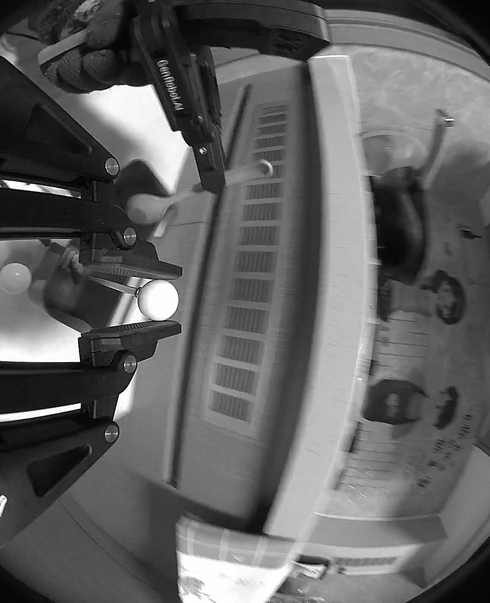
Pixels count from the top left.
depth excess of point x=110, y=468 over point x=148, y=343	26.5 centimeters
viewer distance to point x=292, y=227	29.3 centimeters
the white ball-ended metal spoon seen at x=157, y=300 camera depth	10.5 centimeters
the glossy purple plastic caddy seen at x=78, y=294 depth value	25.1 centimeters
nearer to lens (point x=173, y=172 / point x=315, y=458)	Point x=315, y=458
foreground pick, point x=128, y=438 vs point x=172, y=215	Point x=172, y=215
